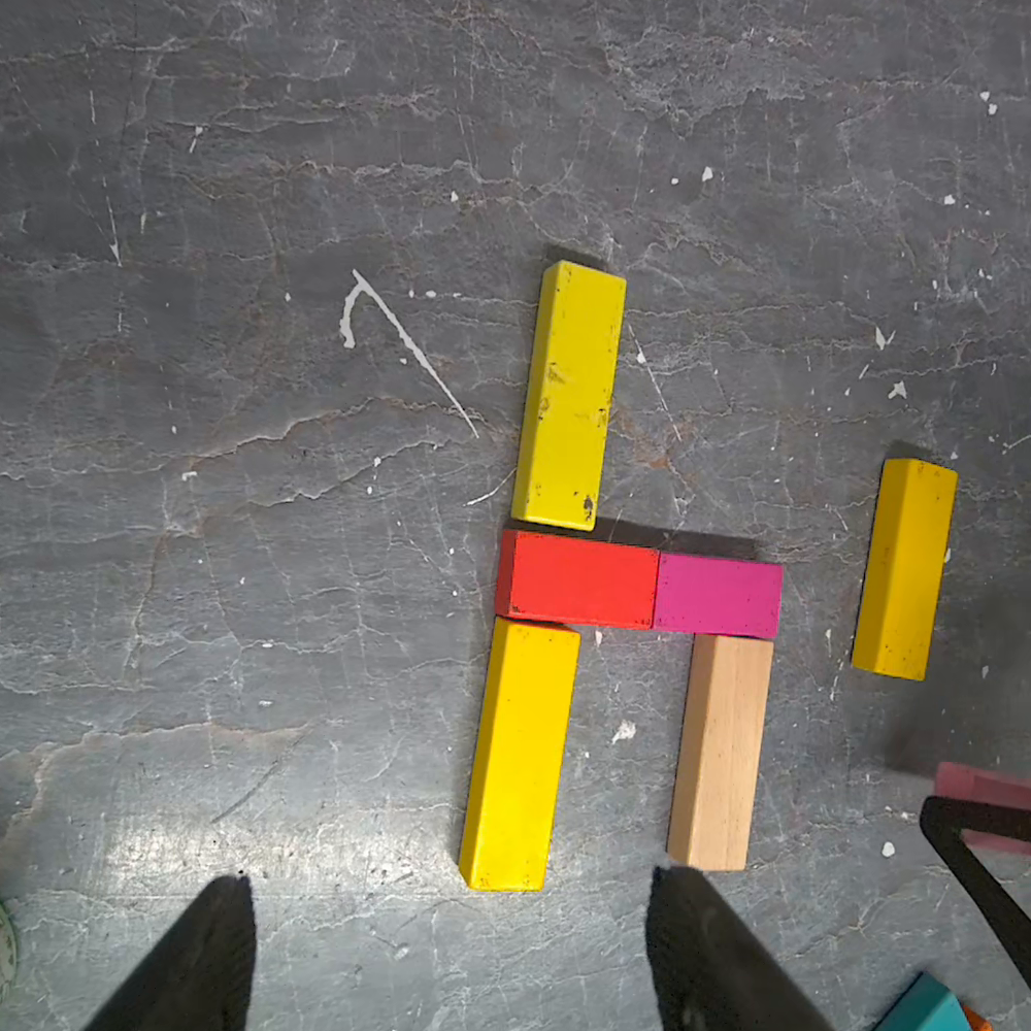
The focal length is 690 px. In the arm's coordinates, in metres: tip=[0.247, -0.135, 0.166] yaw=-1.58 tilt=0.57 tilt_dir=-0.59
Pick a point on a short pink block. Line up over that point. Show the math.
Short pink block: pixel (713, 596)
Spot straight below the gripper: (308, 690)
Gap right in the image ~ 0.155 m
Gap up in the image ~ 0.026 m
Image right, in the arm's axes = (cos(yaw), sin(yaw)) = (cos(-1.58), sin(-1.58)) = (-0.009, -1.000)
Image up, in the arm's axes = (-sin(yaw), cos(yaw)) = (1.000, -0.009)
Move = gap right * image right + gap up * image up = 0.155 * (-0.009, -1.000) + 0.026 * (1.000, -0.009) = (0.025, -0.155) m
Target = tip + move = (0.247, -0.135) + (0.025, -0.155) = (0.272, -0.290) m
Distance to move = sqrt(0.025**2 + (-0.155)**2) = 0.157 m
Lined up to begin with (within 0.02 m)? 0.157 >= 0.02, so no
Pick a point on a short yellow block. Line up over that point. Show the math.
Short yellow block: pixel (912, 506)
Spot straight below the gripper: (308, 690)
Gap right in the image ~ 0.261 m
Gap up in the image ~ 0.059 m
Image right, in the arm's axes = (cos(yaw), sin(yaw)) = (cos(-1.58), sin(-1.58)) = (-0.009, -1.000)
Image up, in the arm's axes = (-sin(yaw), cos(yaw)) = (1.000, -0.009)
Move = gap right * image right + gap up * image up = 0.261 * (-0.009, -1.000) + 0.059 * (1.000, -0.009) = (0.057, -0.262) m
Target = tip + move = (0.247, -0.135) + (0.057, -0.262) = (0.304, -0.397) m
Distance to move = sqrt(0.057**2 + (-0.262)**2) = 0.268 m
Lined up to begin with (within 0.02 m)? 0.268 >= 0.02, so no
